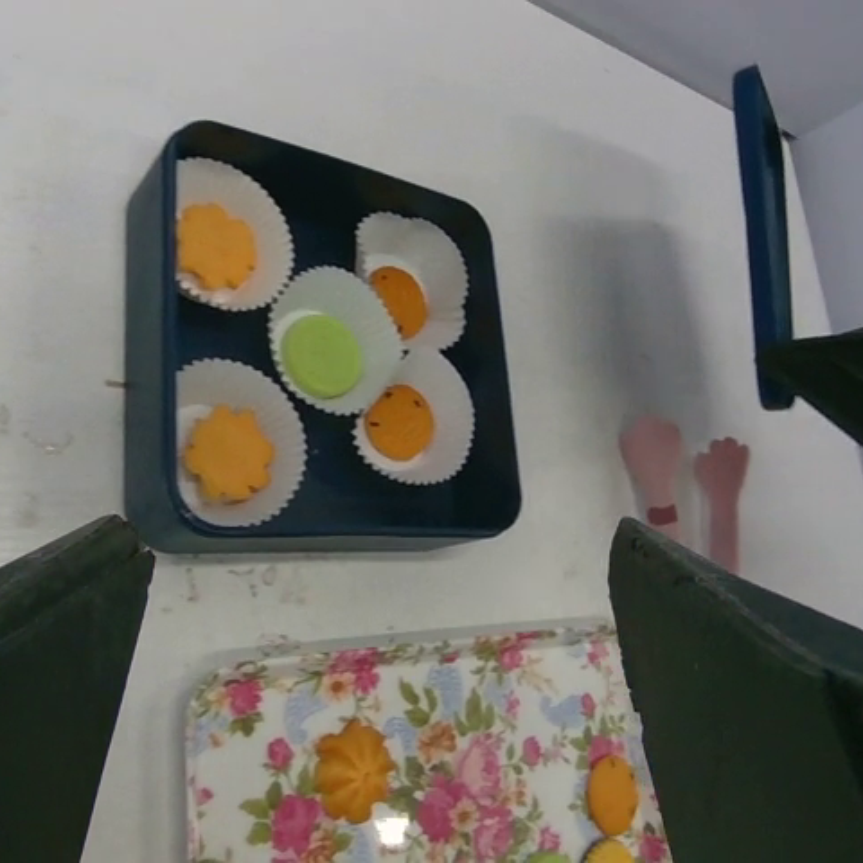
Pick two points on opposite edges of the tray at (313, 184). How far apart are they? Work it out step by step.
Physical span ≈ 19.5 cm
Edges: (126, 336), (502, 336)
Apparent span = 502 - 126 = 376 px
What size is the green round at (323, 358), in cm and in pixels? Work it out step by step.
Physical span ≈ 4.5 cm
Edges: (290, 325), (353, 388)
Apparent span = sqrt((353 - 290)^2 + (388 - 325)^2) = 89 px
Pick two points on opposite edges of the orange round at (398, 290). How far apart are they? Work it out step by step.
Physical span ≈ 4.1 cm
Edges: (384, 267), (421, 328)
Apparent span = sqrt((421 - 384)^2 + (328 - 267)^2) = 71 px
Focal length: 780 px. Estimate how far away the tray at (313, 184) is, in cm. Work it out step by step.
Distance from the camera = focal length * physical span / apparent span = 780 * 19.5 / 376 = 40.5 cm
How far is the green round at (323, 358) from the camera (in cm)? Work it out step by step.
Distance from the camera = focal length * physical span / apparent span = 780 * 4.5 / 89 = 39.4 cm
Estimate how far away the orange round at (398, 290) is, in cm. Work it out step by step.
Distance from the camera = focal length * physical span / apparent span = 780 * 4.1 / 71 = 45.0 cm
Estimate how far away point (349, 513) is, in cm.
40.1
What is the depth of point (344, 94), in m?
0.471
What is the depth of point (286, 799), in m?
0.347
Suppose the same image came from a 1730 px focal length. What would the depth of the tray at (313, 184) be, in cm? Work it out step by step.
Distance from the camera = focal length * physical span / apparent span = 1730 * 19.5 / 376 = 89.7 cm
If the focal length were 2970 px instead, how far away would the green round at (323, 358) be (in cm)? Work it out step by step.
Distance from the camera = focal length * physical span / apparent span = 2970 * 4.5 / 89 = 150.2 cm
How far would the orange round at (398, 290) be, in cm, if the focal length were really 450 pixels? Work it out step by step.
Distance from the camera = focal length * physical span / apparent span = 450 * 4.1 / 71 = 26.0 cm
